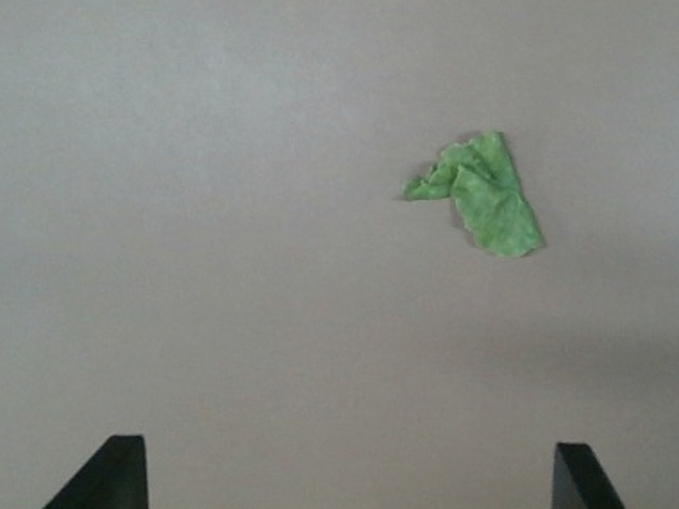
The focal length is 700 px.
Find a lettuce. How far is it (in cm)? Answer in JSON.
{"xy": [479, 191], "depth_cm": 59.2}
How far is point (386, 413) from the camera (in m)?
0.620
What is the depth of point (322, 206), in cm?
61.2
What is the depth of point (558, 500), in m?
0.148
